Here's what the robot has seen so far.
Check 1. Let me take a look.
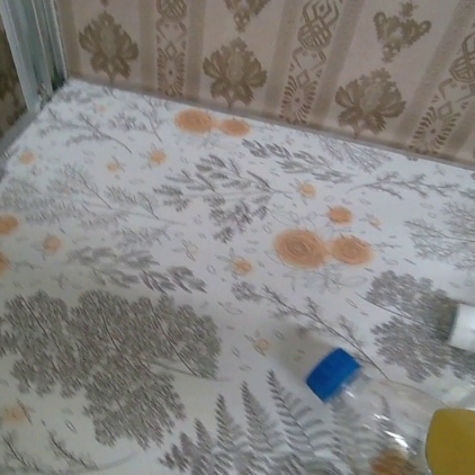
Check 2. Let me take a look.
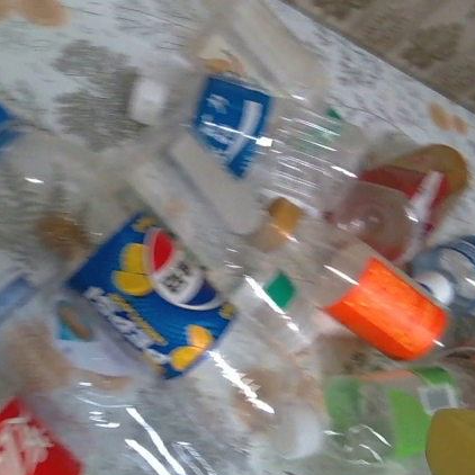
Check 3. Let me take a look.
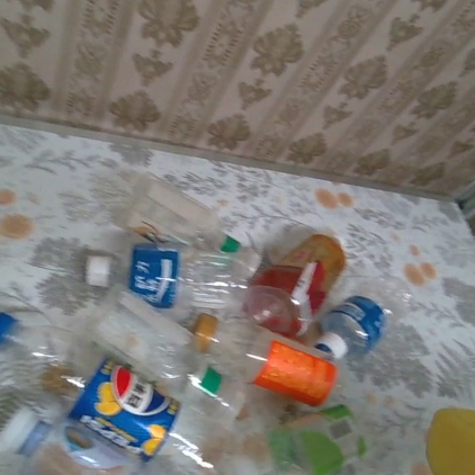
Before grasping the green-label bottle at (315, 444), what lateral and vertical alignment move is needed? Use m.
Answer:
right: 0.103 m and down: 0.246 m
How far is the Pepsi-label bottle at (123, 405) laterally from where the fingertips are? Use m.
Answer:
left: 0.064 m
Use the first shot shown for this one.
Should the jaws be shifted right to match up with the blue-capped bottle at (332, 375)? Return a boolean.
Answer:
true
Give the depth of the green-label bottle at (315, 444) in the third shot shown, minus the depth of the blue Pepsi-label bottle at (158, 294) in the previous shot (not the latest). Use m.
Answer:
0.182 m
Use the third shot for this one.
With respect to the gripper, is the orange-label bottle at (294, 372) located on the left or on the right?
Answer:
right
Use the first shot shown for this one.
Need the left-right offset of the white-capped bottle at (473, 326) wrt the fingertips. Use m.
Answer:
right: 0.175 m
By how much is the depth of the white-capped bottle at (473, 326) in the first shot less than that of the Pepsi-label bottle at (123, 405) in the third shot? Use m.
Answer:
0.066 m
